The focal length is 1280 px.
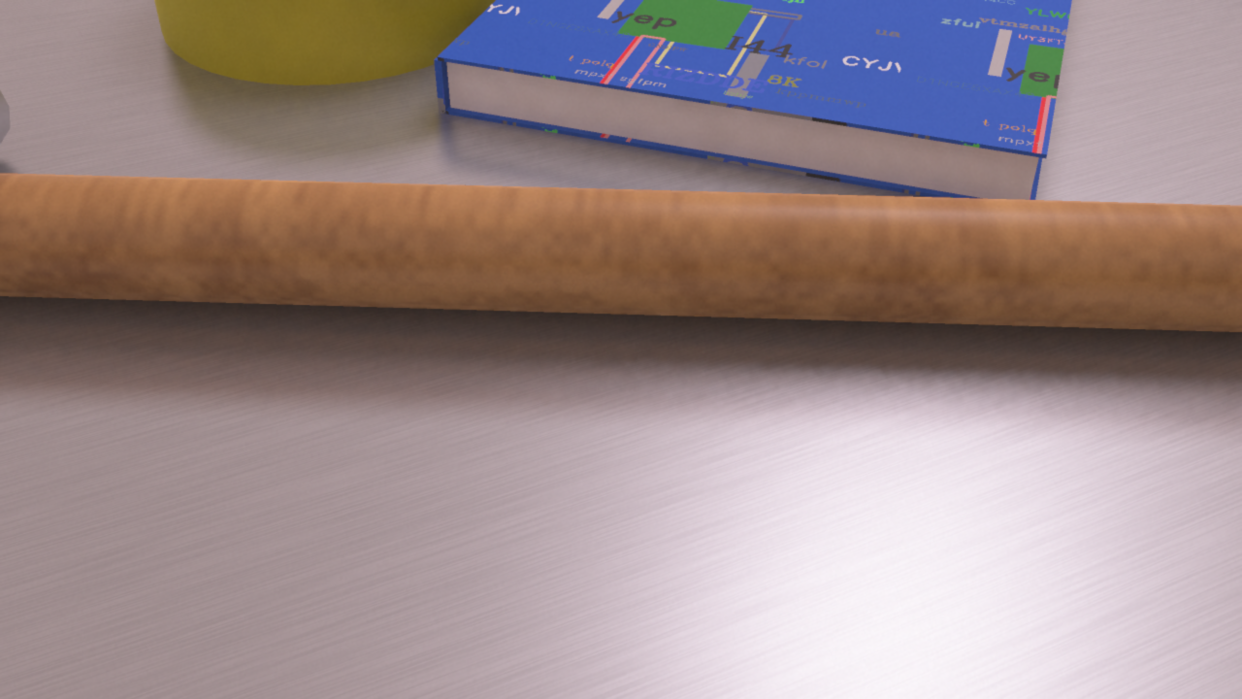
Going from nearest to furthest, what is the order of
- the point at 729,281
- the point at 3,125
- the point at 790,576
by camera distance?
the point at 790,576 < the point at 729,281 < the point at 3,125

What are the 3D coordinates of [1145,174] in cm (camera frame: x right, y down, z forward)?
(12.6, -4.2, 30.7)

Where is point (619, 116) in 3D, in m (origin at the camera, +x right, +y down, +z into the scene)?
(0.000, -0.057, 0.315)

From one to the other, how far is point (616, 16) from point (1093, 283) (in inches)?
6.02

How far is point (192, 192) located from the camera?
0.250 metres

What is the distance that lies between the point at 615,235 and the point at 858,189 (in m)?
0.082

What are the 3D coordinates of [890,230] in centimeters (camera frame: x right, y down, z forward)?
(5.1, -2.3, 24.3)

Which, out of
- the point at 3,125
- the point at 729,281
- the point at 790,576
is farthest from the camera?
the point at 3,125

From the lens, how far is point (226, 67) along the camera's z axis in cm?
34.3

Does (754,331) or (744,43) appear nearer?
(754,331)

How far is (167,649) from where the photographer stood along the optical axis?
0.637 feet

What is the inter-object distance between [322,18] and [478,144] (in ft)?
0.183

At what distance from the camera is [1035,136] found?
28.9 centimetres

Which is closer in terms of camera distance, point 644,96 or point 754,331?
point 754,331

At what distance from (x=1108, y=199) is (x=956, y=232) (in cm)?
7.5

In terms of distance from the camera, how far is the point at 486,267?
9.66 inches

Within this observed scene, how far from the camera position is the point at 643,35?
330mm

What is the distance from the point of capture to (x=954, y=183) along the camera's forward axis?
29.6 cm

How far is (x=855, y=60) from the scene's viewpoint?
0.319 metres

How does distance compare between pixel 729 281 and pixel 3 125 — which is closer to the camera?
pixel 729 281

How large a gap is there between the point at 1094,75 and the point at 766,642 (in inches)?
8.71

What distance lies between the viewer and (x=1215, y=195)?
0.982 ft

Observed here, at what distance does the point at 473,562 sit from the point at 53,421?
87 mm
